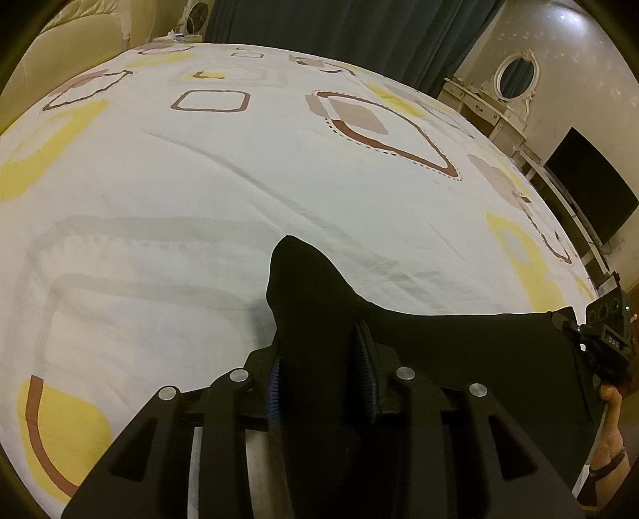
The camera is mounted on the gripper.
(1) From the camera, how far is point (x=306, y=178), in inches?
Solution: 7.8 inches
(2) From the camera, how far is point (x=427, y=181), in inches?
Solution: 11.0 inches
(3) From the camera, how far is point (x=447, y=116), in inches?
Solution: 31.7 inches
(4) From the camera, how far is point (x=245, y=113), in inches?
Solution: 9.8 inches
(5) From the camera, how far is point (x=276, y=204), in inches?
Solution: 6.7 inches
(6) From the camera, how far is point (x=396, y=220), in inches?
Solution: 8.1 inches
